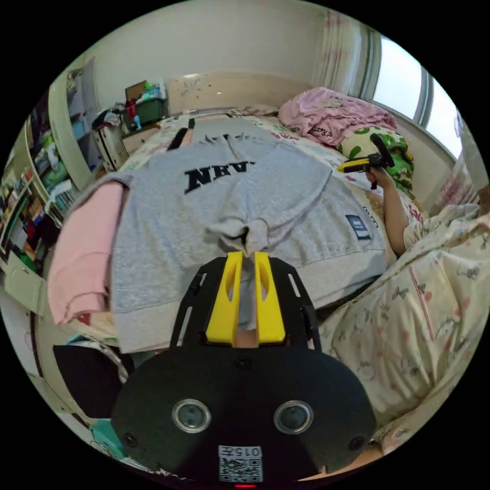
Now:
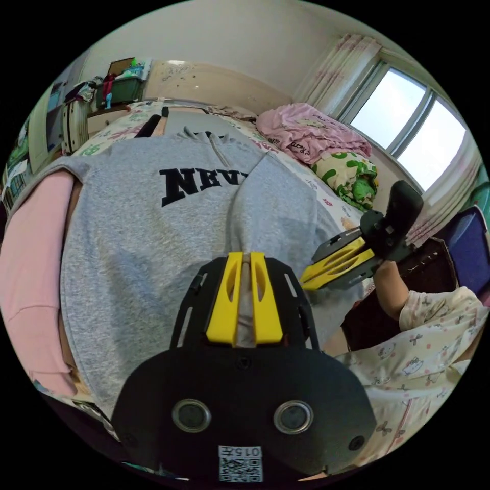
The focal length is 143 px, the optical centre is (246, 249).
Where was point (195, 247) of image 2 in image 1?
[204, 216]
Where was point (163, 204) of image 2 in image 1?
[185, 193]
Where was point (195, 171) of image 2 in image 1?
[211, 167]
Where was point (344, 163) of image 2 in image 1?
[367, 137]
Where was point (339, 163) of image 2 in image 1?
[362, 139]
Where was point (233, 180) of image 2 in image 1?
[242, 169]
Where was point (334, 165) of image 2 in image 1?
[357, 142]
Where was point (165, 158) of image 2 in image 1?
[189, 162]
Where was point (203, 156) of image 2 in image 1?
[219, 155]
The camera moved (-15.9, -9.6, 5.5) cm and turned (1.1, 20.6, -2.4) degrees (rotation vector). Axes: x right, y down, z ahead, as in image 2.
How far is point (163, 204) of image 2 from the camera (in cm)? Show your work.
In image 1: (185, 193)
Lens distortion: too large to triangulate
Depth by eye ≈ 31.5 cm
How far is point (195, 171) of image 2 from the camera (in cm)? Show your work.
In image 1: (211, 167)
Lens distortion: too large to triangulate
Depth by eye ≈ 43.4 cm
